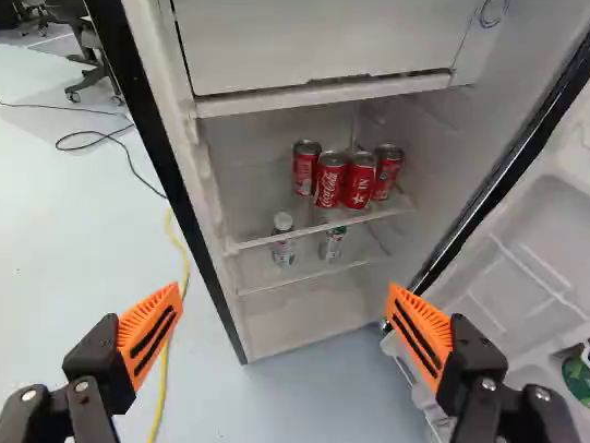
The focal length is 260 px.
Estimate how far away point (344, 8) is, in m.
0.252
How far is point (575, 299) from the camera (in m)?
0.274
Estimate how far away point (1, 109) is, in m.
1.732
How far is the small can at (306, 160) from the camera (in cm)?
50.6
